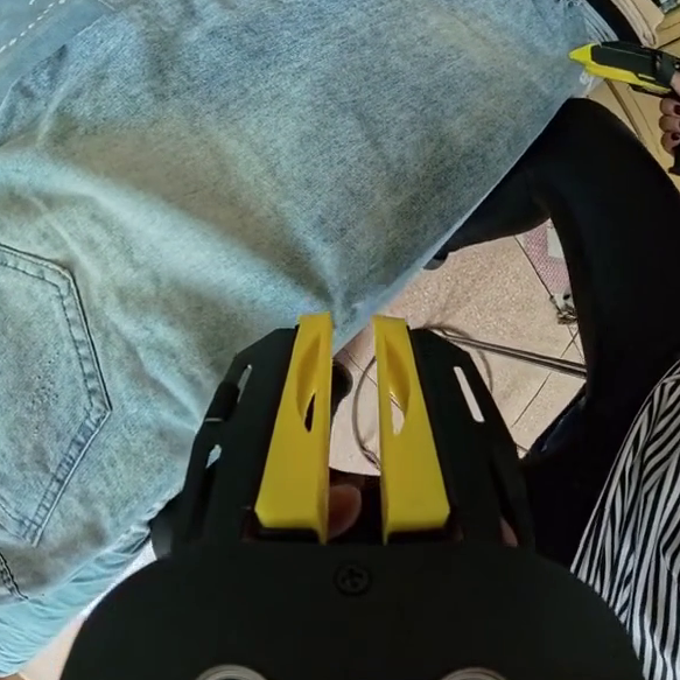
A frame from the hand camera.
From the viewpoint of this shot, is the spot at (186, 260) under 26 centimetres away? yes
Estimate the camera's range to the spot at (268, 302). No need to be exact. Tell me briefly. 21 centimetres from the camera.
Find the distance between the spot at (268, 302) and the spot at (211, 191). No need to be exact. Tell me briefly. Just about 9 centimetres.
